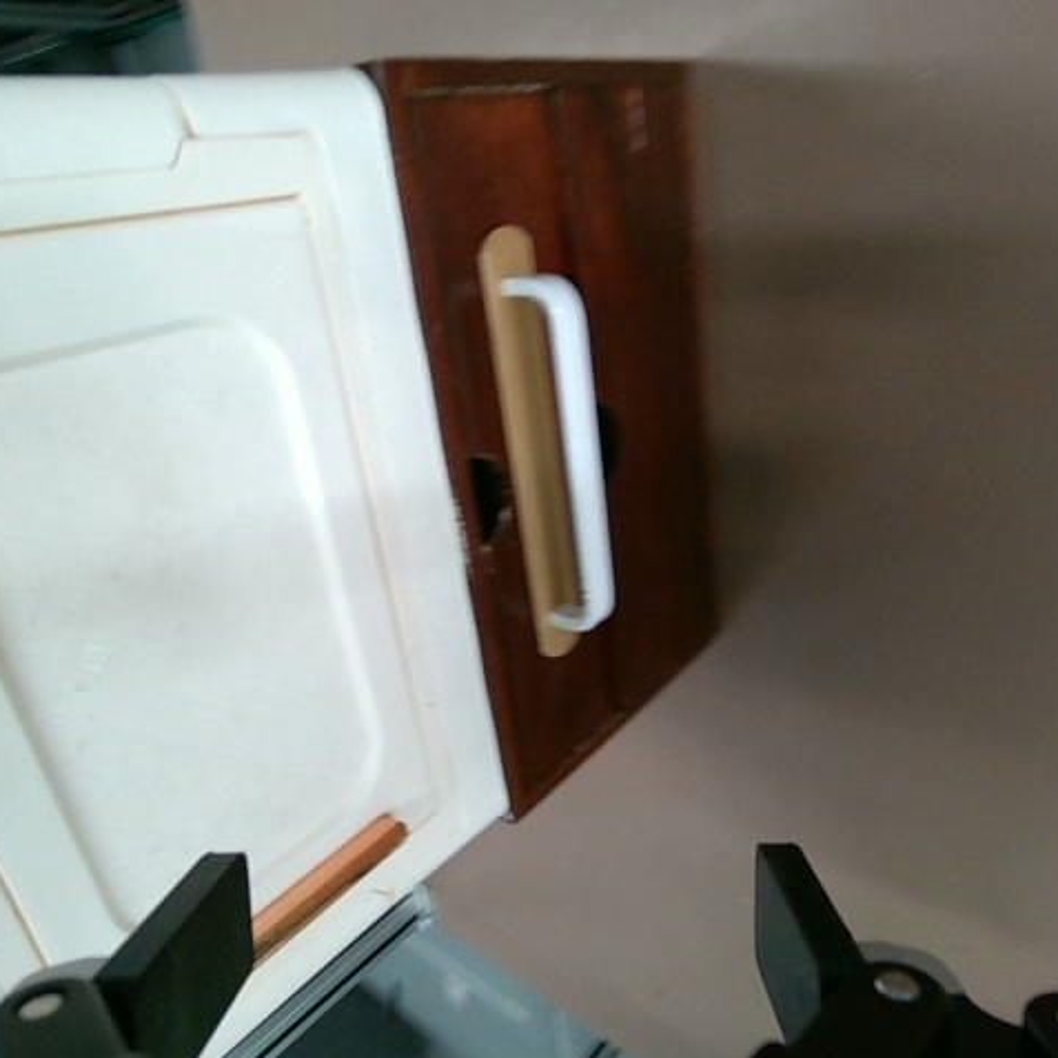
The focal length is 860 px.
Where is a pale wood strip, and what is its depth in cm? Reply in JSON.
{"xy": [522, 444], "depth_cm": 39.6}
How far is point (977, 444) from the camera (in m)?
0.426
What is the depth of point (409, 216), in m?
0.326
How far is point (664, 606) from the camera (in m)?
0.520
